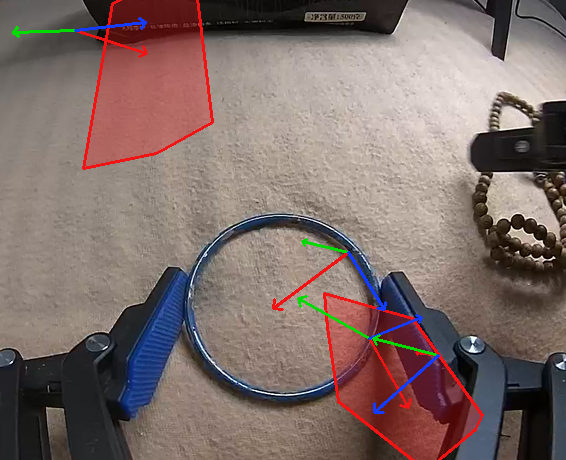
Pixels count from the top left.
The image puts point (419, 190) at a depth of 6 inches.
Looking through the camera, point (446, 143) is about 6 inches away.
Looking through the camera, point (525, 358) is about 4 inches away.
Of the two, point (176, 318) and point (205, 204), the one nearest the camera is point (176, 318).
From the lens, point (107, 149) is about 6 inches away.
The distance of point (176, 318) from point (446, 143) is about 6 inches.
